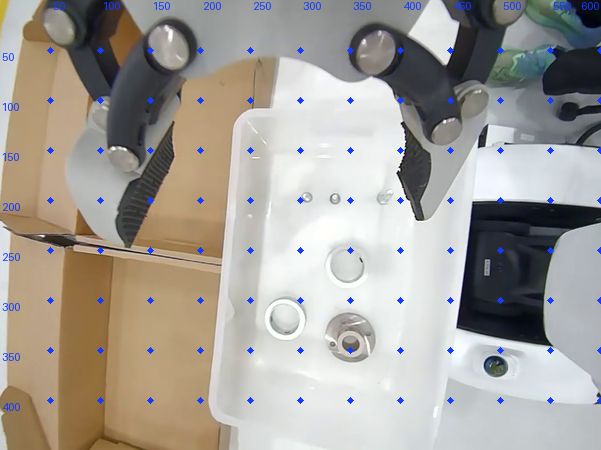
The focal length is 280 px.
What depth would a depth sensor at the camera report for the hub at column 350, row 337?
12.2 inches
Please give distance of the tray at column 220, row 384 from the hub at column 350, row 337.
5.9 inches
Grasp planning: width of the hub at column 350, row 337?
2.1 inches
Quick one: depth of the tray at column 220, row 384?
10.4 inches
